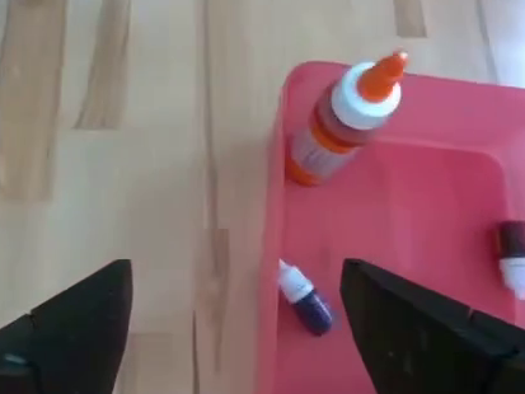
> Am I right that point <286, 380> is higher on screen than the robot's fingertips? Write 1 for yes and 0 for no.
0
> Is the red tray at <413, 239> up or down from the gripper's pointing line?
down
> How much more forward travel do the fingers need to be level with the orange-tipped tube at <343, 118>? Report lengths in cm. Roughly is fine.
around 10 cm
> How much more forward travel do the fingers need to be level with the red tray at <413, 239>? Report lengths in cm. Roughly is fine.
around 15 cm
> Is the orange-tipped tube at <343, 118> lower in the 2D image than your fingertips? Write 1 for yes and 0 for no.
0
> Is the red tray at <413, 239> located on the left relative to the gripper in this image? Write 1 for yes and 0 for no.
0
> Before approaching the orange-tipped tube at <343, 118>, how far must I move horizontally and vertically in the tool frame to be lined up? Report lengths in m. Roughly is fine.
right by 0.05 m and up by 0.03 m
